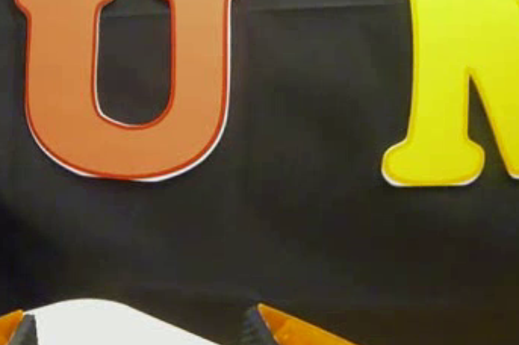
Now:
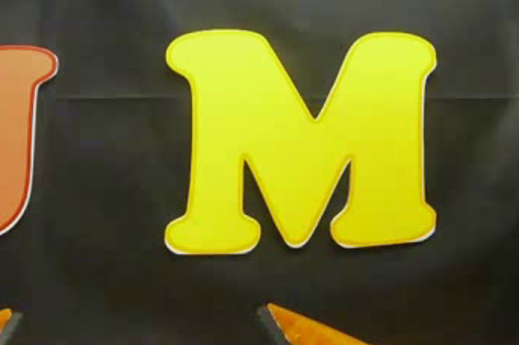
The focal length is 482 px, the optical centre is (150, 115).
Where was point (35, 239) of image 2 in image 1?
[230, 173]
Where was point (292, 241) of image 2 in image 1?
[515, 171]
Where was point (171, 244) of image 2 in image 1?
[389, 174]
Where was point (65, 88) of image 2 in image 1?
out of view
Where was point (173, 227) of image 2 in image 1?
[391, 154]
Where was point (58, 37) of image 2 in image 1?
out of view
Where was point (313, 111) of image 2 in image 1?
out of view
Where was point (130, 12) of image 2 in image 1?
out of view
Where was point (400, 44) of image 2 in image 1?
out of view
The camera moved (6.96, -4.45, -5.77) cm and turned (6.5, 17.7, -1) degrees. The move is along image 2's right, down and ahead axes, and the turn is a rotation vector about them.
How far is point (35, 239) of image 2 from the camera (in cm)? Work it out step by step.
In image 1: (230, 173)
Lens distortion: too large to triangulate
Depth ~ 54.4 cm
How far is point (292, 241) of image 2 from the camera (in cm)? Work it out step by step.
In image 1: (515, 171)
Lens distortion: too large to triangulate
Depth ~ 52.2 cm
